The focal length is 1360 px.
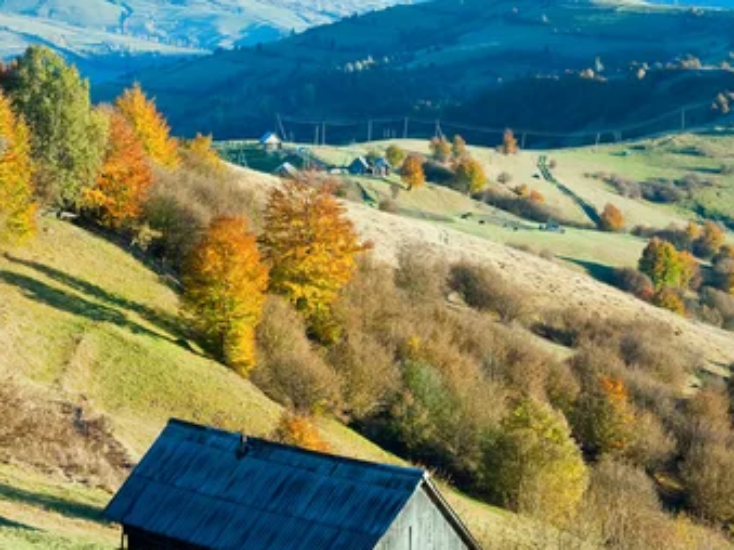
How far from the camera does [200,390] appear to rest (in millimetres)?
65249

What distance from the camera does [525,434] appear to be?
7148 cm

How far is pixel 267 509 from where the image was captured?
39.3 meters

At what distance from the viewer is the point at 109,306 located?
71.5 metres

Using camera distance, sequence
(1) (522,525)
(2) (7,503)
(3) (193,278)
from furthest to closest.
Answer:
(3) (193,278) > (1) (522,525) > (2) (7,503)

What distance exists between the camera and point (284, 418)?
6011cm

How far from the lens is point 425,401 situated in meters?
75.9

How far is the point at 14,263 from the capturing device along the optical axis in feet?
236

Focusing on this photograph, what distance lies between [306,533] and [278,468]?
109 inches

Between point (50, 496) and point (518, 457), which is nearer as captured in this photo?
point (50, 496)

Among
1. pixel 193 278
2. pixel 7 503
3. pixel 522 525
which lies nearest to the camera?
pixel 7 503

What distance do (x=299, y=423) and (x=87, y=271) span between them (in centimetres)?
2181

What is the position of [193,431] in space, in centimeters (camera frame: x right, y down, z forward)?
(-548, 497, 4298)

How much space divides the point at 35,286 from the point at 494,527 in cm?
2652

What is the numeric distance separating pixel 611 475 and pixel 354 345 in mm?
16265

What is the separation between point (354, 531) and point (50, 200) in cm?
4677

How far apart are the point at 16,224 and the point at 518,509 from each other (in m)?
30.4

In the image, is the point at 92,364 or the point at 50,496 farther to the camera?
the point at 92,364

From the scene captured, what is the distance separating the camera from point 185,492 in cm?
4123

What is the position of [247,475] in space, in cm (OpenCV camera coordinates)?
(-356, 598, 4065)

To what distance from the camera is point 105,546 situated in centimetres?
3713

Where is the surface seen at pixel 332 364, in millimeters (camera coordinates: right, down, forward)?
(-1996, 5157, 78280)
